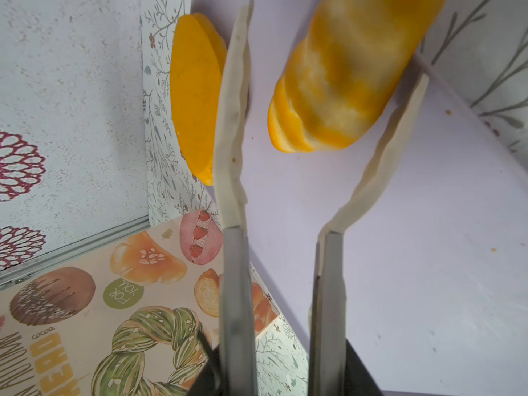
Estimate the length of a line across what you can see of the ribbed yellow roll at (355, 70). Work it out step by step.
Real span ≈ 4.9 cm
Edges: (301, 41), (393, 92)
Span in the image = √((393 - 301)² + (92 - 41)²) = 105 px
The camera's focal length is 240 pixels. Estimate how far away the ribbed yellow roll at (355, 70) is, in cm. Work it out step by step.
Distance from the camera = focal length × real span / span in the image = 240 × 4.9 / 105 = 11.2 cm
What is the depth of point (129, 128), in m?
0.53
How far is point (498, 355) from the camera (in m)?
0.15
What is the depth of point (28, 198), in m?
0.52
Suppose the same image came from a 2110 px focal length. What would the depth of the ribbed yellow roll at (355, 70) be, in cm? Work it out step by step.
Distance from the camera = focal length × real span / span in the image = 2110 × 4.9 / 105 = 98.5 cm
